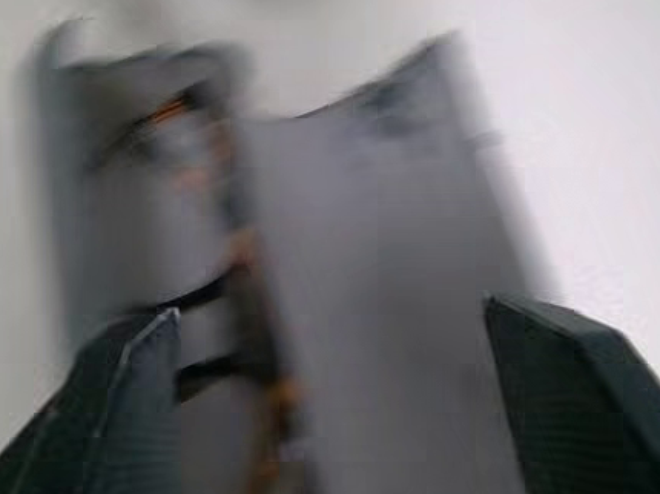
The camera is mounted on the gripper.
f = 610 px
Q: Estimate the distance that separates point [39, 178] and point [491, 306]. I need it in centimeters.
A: about 11.1 cm
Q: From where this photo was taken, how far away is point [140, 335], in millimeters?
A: about 78 mm
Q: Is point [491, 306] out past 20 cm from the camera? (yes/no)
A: no
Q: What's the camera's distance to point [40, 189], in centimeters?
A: about 14.5 cm
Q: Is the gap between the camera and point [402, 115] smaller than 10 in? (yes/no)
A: yes
